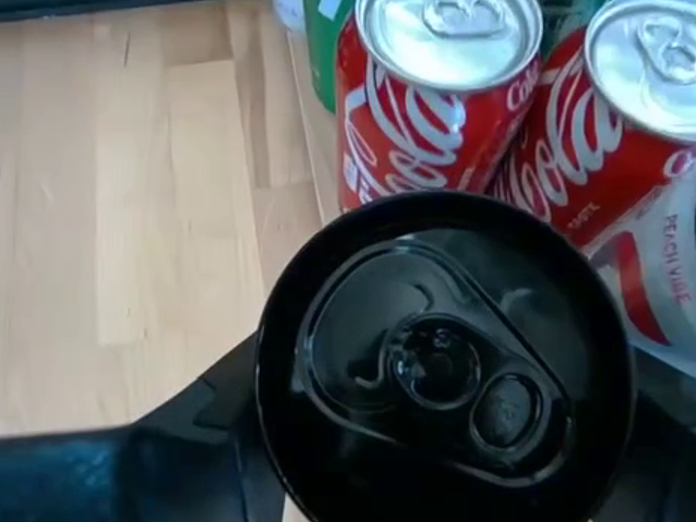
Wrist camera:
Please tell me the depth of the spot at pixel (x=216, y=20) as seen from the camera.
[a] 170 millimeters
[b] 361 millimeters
[b]
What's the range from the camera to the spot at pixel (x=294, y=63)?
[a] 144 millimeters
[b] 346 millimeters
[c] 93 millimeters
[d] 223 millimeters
[b]
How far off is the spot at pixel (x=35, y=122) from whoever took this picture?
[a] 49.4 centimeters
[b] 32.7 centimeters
[b]
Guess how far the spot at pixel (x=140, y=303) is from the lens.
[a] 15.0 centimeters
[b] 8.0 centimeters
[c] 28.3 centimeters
[c]
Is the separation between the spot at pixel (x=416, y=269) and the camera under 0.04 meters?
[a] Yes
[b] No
[b]
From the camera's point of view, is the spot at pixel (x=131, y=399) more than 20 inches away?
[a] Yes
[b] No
[b]
